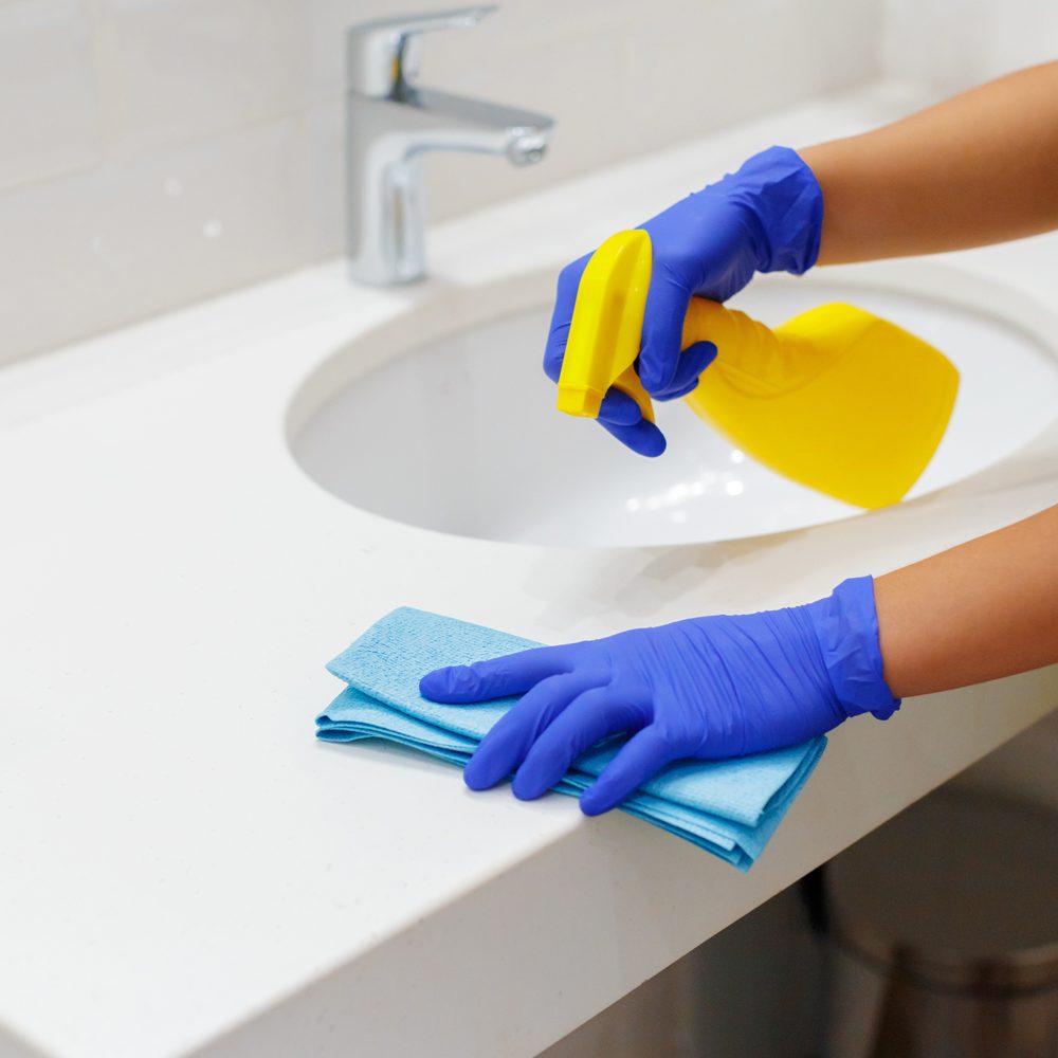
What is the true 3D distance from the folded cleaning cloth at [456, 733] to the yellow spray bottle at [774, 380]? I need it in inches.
Around 11.6 inches, point to point.

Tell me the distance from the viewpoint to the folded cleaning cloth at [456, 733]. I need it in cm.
Depth: 94.4 centimeters.

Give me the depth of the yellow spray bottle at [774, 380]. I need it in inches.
About 45.2 inches.

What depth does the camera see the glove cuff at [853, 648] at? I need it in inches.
38.4 inches.

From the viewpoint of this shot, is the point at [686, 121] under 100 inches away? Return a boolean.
true

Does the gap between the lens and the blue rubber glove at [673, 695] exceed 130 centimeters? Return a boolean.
false

